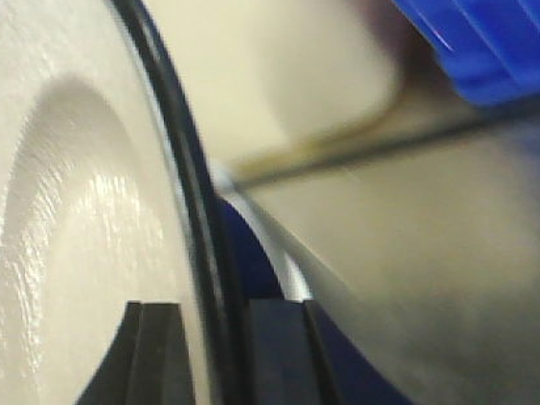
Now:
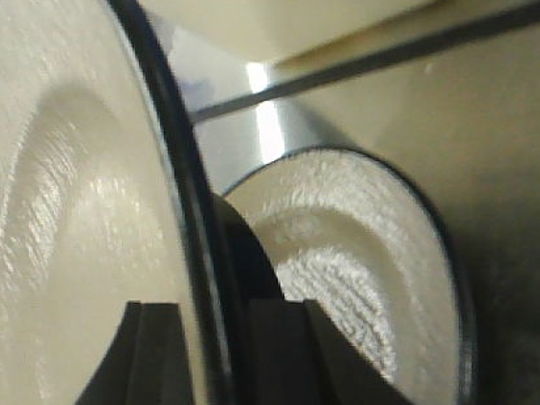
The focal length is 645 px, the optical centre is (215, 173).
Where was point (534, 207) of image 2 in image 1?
[412, 266]
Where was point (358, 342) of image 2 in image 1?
hidden
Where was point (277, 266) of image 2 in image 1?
hidden
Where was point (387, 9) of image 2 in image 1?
[314, 123]
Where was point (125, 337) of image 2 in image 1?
on the gripper
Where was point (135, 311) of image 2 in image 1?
on the gripper
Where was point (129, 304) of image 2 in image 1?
on the gripper
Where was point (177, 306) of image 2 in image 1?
on the gripper
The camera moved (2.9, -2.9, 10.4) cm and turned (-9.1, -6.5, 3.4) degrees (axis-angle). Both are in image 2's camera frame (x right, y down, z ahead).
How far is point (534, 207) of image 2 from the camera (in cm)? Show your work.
Same point in image 1: (412, 266)
Lens distortion: small
Corrected for the turn = (412, 266) rotated by (9.1, 6.5, -3.4) degrees = (495, 150)
Shift in y = 150 - 207 = -57 px
Pixels from centre = 150 - 173 = -23 px
Depth = (focal length * move down - pixels from centre * move ahead) / shift = (645 * (-2.9) - (-23) * 10.4) / (-57) = (-1870.5 - (-239.2)) / (-57) = -1631.3 / (-57) = 28.6 cm
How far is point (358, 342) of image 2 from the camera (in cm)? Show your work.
Same point in image 1: hidden, so can't triangulate
Depth by eye ~ 25.3 cm
